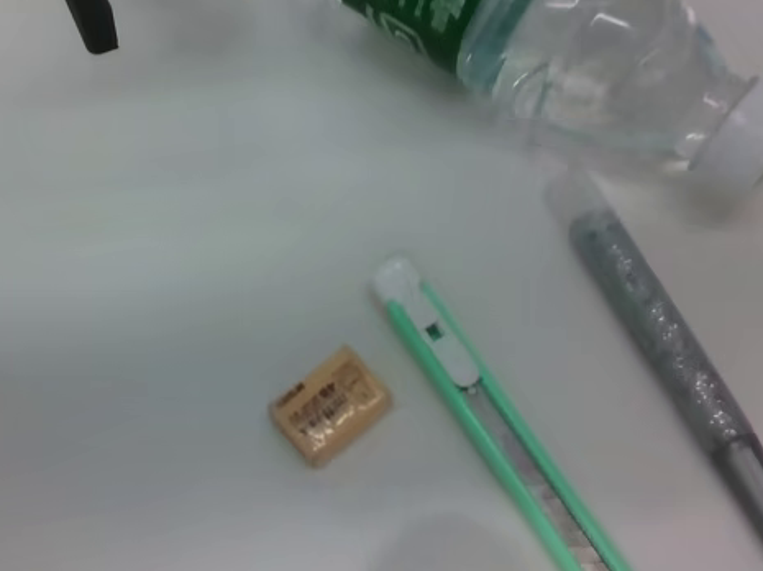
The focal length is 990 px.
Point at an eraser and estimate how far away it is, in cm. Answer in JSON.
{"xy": [338, 401], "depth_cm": 29.8}
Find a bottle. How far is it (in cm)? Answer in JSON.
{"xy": [545, 18], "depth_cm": 30.7}
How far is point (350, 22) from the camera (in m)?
0.376
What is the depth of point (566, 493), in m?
0.283
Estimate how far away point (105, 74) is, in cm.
37.9
